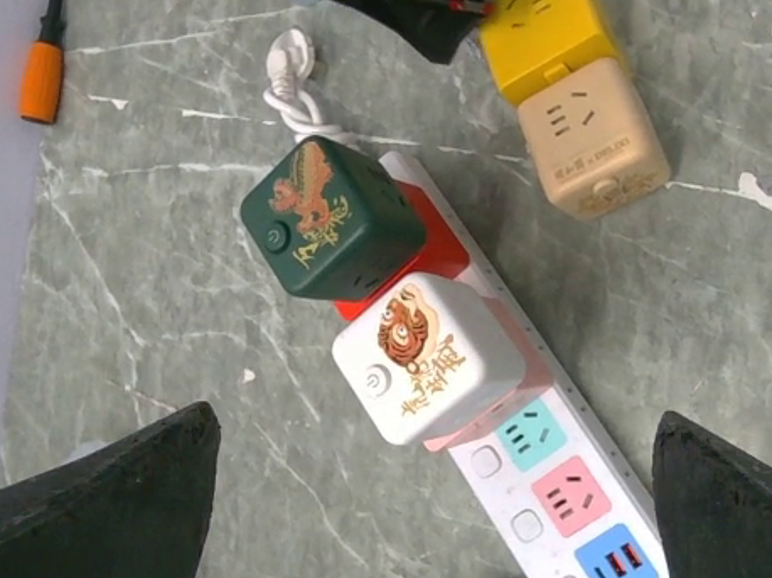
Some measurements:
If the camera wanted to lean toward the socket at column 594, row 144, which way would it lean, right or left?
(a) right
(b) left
(a) right
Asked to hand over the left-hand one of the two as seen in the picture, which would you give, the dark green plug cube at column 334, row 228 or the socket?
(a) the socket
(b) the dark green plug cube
(b) the dark green plug cube
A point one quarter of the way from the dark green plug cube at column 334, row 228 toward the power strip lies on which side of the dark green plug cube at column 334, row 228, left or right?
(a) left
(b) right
(b) right
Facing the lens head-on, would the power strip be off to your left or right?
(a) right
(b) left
(b) left
